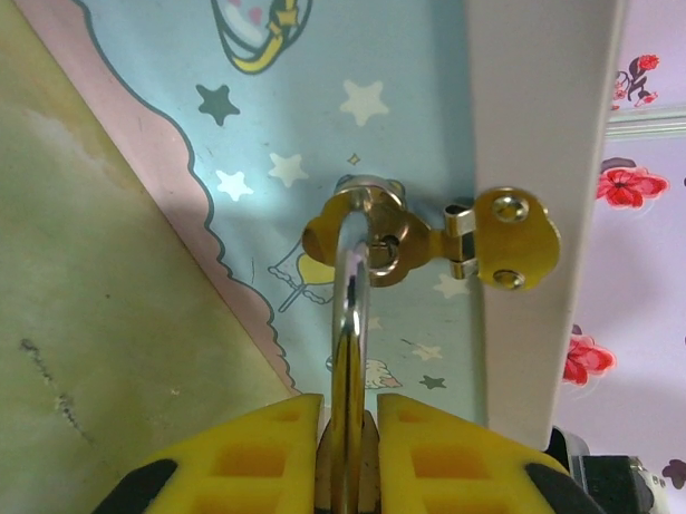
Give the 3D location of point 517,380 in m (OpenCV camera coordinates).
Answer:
(0.042, 0.030, 0.106)

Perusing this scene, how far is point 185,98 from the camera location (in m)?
0.066

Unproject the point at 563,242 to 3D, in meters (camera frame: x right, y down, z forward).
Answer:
(0.034, -0.002, 0.067)

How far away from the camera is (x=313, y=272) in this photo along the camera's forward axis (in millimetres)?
93

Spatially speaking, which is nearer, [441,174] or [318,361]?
[441,174]

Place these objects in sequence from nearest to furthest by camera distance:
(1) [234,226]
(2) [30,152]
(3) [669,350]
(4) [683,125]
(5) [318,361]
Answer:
1. (2) [30,152]
2. (1) [234,226]
3. (5) [318,361]
4. (3) [669,350]
5. (4) [683,125]

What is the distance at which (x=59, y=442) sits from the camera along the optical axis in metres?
0.068

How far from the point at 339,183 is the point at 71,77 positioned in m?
0.045

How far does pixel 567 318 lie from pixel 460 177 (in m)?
0.040

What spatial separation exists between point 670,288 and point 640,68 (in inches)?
12.14

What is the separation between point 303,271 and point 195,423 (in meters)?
0.042

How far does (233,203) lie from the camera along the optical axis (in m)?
0.081

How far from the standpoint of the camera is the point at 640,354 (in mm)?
585

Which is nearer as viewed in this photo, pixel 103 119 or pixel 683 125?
pixel 103 119

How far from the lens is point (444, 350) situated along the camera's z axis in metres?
0.104

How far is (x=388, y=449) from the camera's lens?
0.069 metres

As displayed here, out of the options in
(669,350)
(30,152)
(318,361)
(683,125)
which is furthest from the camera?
(683,125)

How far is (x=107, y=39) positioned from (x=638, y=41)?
701 mm

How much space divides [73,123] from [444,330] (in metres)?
0.081

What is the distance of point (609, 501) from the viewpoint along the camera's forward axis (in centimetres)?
16.2

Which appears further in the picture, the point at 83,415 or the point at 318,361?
the point at 318,361

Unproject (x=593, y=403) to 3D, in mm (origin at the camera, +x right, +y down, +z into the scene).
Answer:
(335, 195, 583)

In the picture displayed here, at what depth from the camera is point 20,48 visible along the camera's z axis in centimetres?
6.1
